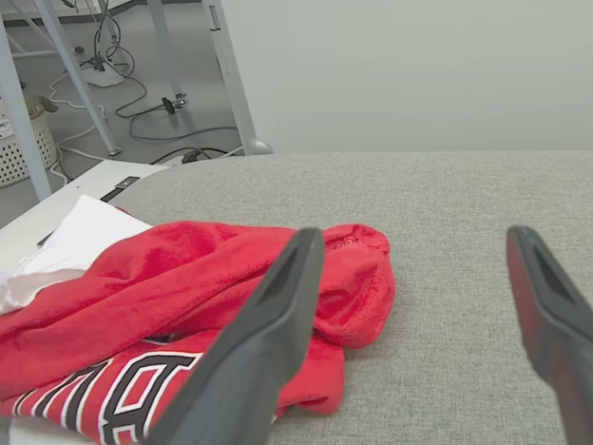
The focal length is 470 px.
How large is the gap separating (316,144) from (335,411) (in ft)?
1.844

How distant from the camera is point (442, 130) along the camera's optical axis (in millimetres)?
661

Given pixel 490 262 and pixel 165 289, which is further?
pixel 490 262

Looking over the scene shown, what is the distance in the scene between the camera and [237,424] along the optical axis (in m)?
0.068

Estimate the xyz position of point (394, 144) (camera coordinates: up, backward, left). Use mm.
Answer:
(122, -703, -151)

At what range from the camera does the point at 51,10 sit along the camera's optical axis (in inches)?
48.76

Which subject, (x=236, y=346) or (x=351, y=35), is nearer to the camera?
(x=236, y=346)

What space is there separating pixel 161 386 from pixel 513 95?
0.569m

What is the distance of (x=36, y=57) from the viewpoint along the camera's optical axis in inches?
95.05

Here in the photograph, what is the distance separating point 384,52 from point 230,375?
0.617 metres

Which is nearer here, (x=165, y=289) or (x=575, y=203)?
(x=165, y=289)

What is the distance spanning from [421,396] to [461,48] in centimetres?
49.5

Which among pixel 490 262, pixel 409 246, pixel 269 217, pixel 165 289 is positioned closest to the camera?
pixel 165 289

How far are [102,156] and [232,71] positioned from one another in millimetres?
819

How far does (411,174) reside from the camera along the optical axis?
0.410 m

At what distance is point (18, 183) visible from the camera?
137.0cm

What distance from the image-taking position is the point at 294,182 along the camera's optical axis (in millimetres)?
435

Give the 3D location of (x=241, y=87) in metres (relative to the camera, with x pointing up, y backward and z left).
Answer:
(0.206, -0.733, 0.080)

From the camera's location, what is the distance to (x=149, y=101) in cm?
174.3

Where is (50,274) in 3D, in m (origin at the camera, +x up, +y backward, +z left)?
(-0.027, -0.277, 0.129)

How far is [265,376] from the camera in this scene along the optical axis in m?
0.076

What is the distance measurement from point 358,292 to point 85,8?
288.8cm

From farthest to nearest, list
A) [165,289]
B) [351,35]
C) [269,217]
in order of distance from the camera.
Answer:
[351,35] → [269,217] → [165,289]
